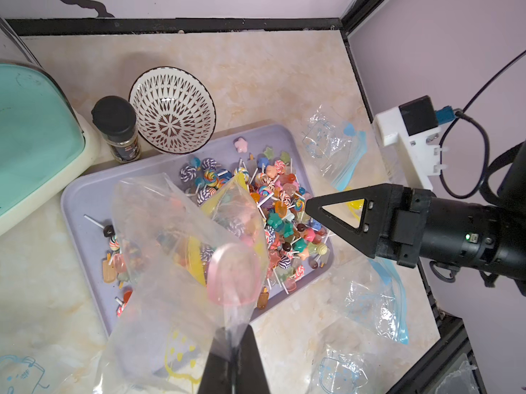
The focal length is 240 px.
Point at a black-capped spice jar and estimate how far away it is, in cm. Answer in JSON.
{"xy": [113, 112], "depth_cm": 24.5}
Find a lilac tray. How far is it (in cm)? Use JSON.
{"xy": [87, 194], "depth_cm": 31.8}
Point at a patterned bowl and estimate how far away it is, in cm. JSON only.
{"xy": [170, 99], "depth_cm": 35.7}
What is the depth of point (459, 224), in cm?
20.8
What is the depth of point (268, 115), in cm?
44.9
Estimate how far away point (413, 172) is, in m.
0.231
